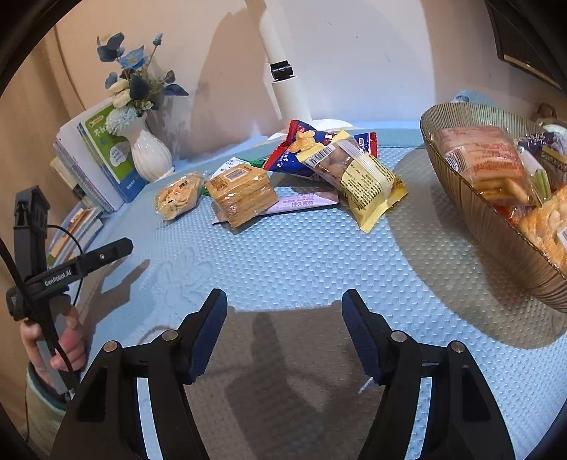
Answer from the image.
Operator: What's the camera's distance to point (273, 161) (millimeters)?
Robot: 230 mm
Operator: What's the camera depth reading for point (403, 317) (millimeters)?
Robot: 114 mm
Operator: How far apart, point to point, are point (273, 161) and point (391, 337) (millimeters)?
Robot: 207 mm
